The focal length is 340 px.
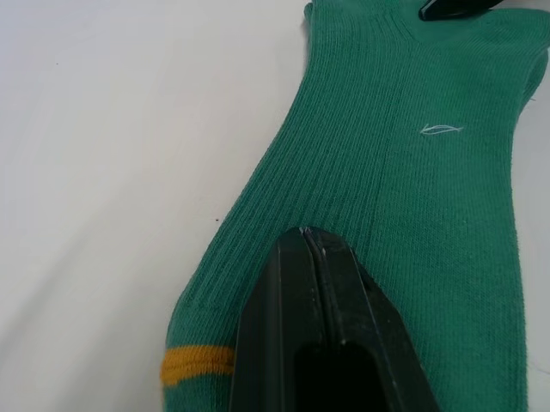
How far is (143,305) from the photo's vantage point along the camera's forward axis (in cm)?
9.9

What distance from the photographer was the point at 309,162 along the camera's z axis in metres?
0.110

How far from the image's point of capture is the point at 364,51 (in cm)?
14.2

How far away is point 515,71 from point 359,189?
84 millimetres

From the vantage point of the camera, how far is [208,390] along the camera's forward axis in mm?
70

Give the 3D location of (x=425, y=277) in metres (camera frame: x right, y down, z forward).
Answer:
(0.040, 0.019, 0.089)

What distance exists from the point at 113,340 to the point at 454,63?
16.2 centimetres

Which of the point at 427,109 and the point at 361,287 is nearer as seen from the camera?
the point at 361,287

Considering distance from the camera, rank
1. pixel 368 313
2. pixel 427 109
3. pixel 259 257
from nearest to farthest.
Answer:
pixel 368 313, pixel 259 257, pixel 427 109

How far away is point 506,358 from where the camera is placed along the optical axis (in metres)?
0.078

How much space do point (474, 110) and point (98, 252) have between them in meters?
0.143

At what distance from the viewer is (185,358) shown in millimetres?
76

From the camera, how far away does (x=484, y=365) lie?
7.7cm

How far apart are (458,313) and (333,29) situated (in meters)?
0.127

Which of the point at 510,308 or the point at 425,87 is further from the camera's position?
the point at 425,87

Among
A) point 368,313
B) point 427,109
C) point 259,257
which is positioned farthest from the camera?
point 427,109

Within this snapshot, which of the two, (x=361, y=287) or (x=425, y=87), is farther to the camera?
(x=425, y=87)

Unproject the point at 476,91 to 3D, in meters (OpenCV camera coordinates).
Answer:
(0.078, -0.044, 0.129)

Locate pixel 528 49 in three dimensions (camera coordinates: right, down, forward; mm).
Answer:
(103, -64, 136)

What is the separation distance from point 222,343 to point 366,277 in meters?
0.035

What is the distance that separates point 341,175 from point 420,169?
0.085 feet

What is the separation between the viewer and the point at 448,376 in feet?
0.248

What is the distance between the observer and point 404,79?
0.136 m
